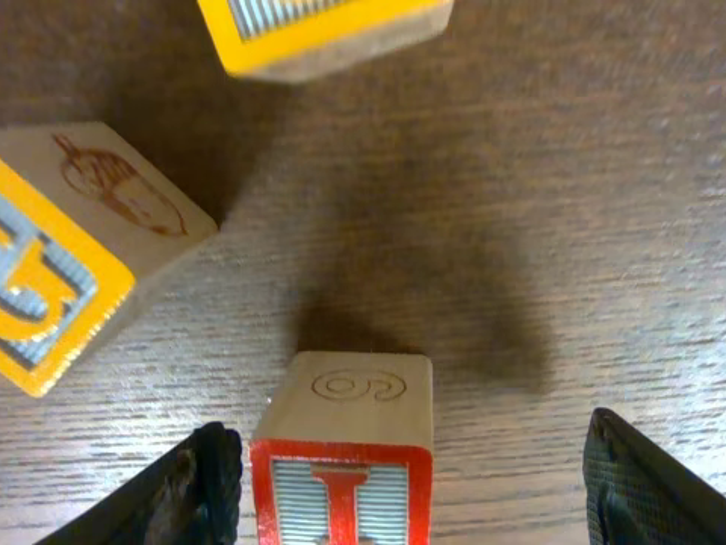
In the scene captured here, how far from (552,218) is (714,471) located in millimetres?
72

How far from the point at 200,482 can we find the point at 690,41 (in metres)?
0.116

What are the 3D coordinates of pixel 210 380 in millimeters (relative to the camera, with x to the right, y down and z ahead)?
(-35, 25, 115)

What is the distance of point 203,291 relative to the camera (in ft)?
0.353

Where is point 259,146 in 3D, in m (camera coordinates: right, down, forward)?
(-0.020, -0.024, 0.096)

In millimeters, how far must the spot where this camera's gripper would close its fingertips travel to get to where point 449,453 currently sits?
25

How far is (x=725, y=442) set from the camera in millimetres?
103

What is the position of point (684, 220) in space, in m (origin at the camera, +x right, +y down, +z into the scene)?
(0.062, -0.010, 0.089)

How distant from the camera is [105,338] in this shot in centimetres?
8.6

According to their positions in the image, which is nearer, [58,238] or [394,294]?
[58,238]

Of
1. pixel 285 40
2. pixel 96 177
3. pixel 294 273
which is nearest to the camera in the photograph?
pixel 285 40

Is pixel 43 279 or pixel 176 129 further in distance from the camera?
pixel 176 129

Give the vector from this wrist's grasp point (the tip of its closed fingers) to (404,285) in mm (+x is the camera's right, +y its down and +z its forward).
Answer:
(3, -31, 6)

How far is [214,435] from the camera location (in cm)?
9.6

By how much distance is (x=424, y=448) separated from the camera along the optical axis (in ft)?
0.253

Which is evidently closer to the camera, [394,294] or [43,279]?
[43,279]

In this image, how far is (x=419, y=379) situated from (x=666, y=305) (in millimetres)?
52

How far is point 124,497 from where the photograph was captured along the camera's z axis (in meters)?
0.072

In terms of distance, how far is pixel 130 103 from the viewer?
9.7 cm

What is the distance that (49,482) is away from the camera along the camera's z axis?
5.16 inches

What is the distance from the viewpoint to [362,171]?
95 mm

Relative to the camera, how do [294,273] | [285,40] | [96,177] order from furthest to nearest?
[294,273] > [96,177] > [285,40]

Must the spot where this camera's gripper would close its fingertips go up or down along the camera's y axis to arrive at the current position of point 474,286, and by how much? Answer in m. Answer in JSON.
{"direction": "up", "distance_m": 0.031}

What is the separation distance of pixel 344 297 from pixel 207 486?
0.144ft

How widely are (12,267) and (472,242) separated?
0.076 metres

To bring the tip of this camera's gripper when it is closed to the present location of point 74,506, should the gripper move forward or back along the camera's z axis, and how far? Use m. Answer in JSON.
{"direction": "forward", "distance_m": 0.038}

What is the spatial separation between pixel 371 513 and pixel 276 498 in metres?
0.016
